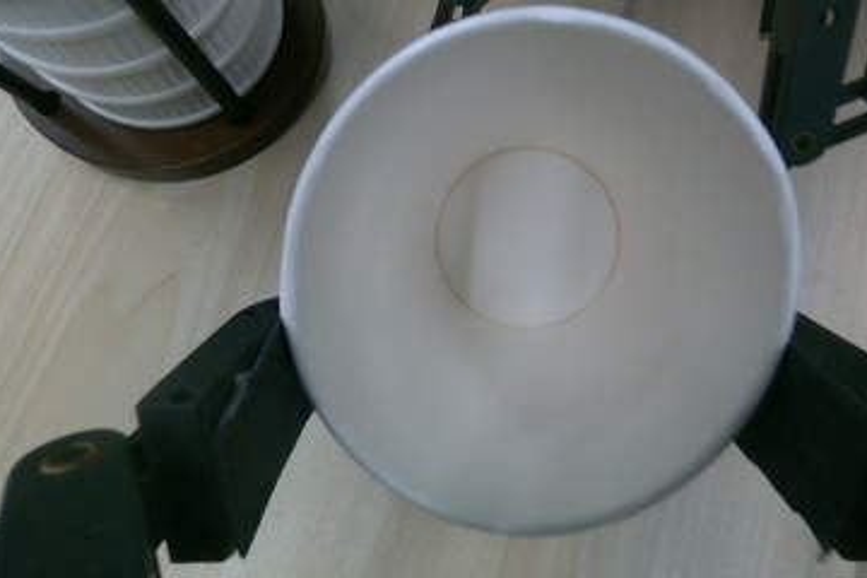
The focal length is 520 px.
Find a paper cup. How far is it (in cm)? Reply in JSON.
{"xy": [540, 268], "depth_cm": 11.2}
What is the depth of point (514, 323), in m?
0.116
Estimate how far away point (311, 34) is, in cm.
18.1
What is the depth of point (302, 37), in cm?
18.0
